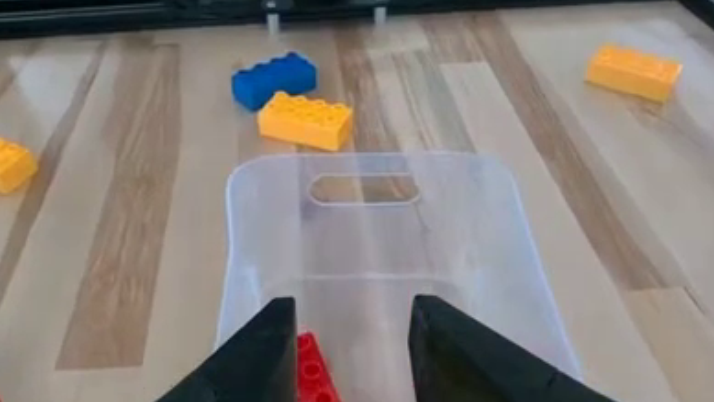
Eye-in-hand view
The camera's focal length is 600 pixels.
Prompt: Next, the distance between the surface at <285, 167> and the blue block at <274, 81>. Use centimeters. A rough figure will do. Answer in a sentence.
Response: The 3D distance between the surface at <285, 167> and the blue block at <274, 81> comes to 20 centimetres.

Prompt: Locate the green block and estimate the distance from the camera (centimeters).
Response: The camera can't see the green block from here.

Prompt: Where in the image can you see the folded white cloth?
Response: I don't see the folded white cloth anywhere in the frame.

